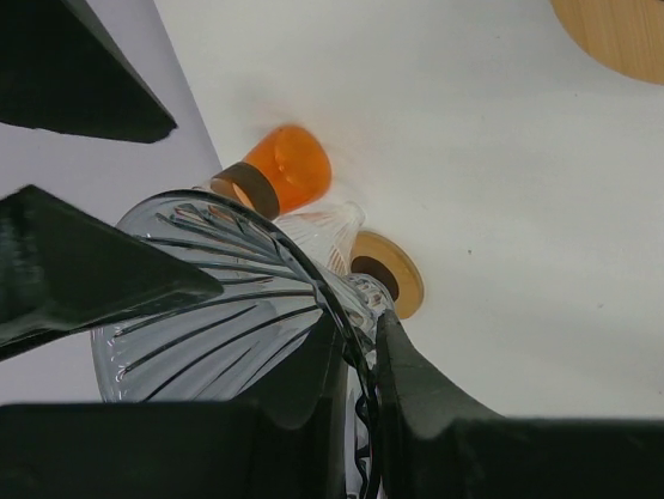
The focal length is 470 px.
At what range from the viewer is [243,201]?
0.446 m

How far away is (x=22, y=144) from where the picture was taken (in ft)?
1.589

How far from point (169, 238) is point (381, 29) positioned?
0.269 m

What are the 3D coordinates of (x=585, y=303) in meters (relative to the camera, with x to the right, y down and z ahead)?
(0.220, 0.047, 0.391)

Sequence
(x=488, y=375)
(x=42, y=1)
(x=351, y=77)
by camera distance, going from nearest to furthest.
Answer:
1. (x=42, y=1)
2. (x=351, y=77)
3. (x=488, y=375)

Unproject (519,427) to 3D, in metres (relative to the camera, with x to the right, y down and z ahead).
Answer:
(0.013, 0.013, 0.032)

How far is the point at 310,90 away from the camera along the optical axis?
462mm

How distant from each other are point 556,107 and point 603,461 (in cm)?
34.0

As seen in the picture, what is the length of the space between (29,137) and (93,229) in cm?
49.2

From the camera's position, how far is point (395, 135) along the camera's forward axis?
42.6cm

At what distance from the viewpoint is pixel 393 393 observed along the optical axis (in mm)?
82

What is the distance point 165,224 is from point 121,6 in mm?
450

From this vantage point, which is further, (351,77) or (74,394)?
(74,394)

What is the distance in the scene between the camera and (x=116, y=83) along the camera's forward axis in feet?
0.469

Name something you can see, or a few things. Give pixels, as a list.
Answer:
- clear ribbed glass cone dripper [208, 303]

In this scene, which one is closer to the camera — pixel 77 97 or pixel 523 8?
pixel 77 97

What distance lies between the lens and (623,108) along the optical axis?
0.956ft

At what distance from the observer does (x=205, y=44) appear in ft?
1.728
